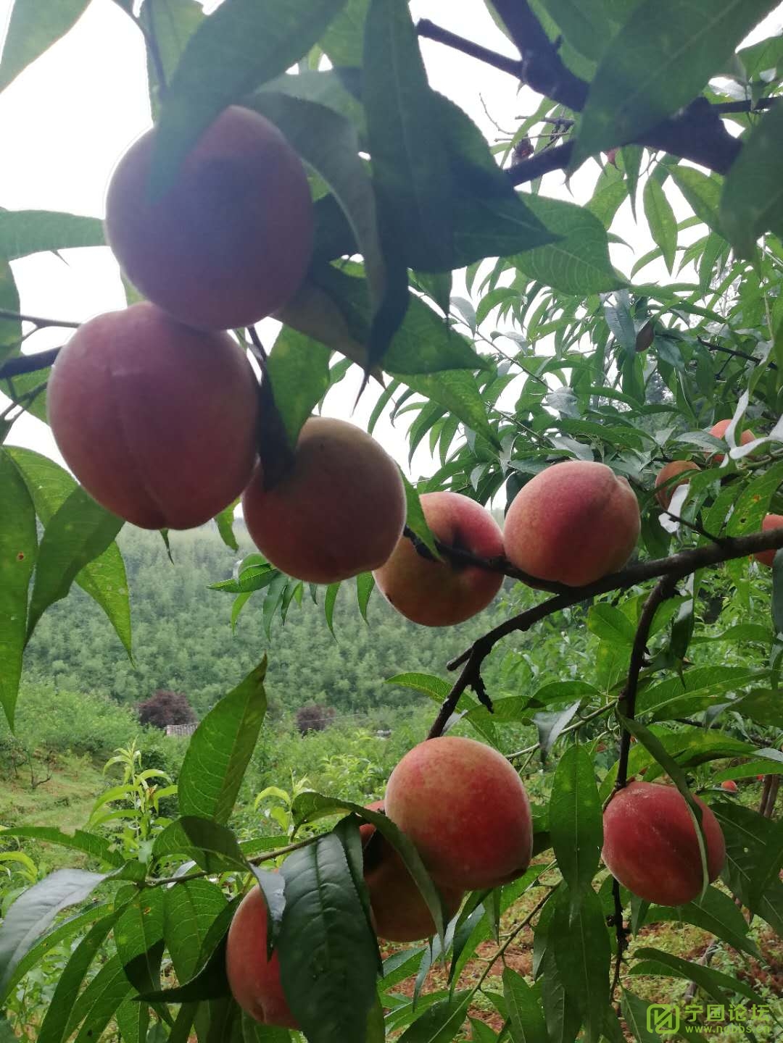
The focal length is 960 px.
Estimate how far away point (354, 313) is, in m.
0.32
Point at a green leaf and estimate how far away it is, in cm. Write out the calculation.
Pixel: (333, 168)
Edge pixels: (289, 78), (383, 295)
Apparent size = √((383 − 289)² + (295 − 78)²) = 236 px
Real size ≈ 6.8 cm
Depth = focal length × real size ÷ apparent size = 960 × 6.8 ÷ 236 = 27.7 cm
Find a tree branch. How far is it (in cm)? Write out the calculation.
Pixel: (638, 665)
Edge pixels: (615, 789), (665, 576)
Apparent size = √((665 − 615)² + (789 − 576)²) = 219 px
Real size ≈ 12.8 cm
Depth = focal length × real size ÷ apparent size = 960 × 12.8 ÷ 219 = 56.1 cm
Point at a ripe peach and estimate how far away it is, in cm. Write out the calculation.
Pixel: (154, 416)
Edge pixels: (88, 322), (220, 510)
Apparent size = √((220 − 88)² + (510 − 322)²) = 230 px
Real size ≈ 8.1 cm
Depth = focal length × real size ÷ apparent size = 960 × 8.1 ÷ 230 = 33.8 cm
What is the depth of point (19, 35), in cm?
31.6
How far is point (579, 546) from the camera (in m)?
0.52
